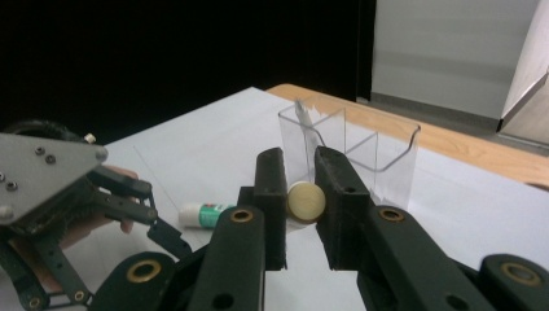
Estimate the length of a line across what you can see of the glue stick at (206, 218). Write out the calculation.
True size ≈ 2.5 cm
Opposite edges: (206, 204), (206, 227)
Size in pixels = 227 - 204 = 23 px
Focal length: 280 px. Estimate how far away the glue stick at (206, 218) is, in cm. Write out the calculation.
Distance = focal length × true size / size in pixels = 280 × 2.5 / 23 = 30.4 cm
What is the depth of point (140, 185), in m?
0.229
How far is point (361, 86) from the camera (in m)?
1.962
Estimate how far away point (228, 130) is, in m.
0.507
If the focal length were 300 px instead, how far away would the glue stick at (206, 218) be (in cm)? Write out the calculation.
Distance = focal length × true size / size in pixels = 300 × 2.5 / 23 = 32.6 cm
